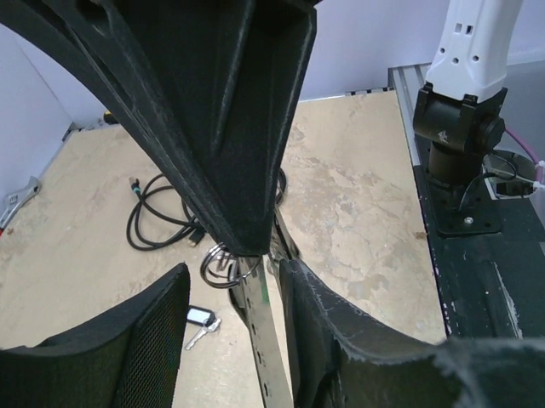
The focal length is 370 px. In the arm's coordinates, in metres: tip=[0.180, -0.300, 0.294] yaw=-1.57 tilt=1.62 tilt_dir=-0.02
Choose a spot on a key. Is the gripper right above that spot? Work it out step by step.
Key: pixel (213, 327)
Going straight down, the gripper lands at: (240, 267)
Error right in the picture ~ -0.120 m
Error up in the picture ~ 0.117 m, after correcting for the viewing angle (in raw pixels, the point is below the landing spot)
Picture right, in the arm's axes = (cos(yaw), sin(yaw)) = (cos(-1.57), sin(-1.57)) = (0.001, -1.000)
Picture up, in the arm's axes = (-sin(yaw), cos(yaw)) = (1.000, 0.001)
Move = error right * picture right + error up * picture up = -0.120 * (0.001, -1.000) + 0.117 * (1.000, 0.001) = (0.117, 0.120) m
Goal = tip + move = (0.180, -0.300) + (0.117, 0.120) = (0.297, -0.180) m
Length of the move = sqrt(0.117**2 + 0.120**2) = 0.168 m
Lined up (within 0.02 m)? 0.168 >= 0.02, so no
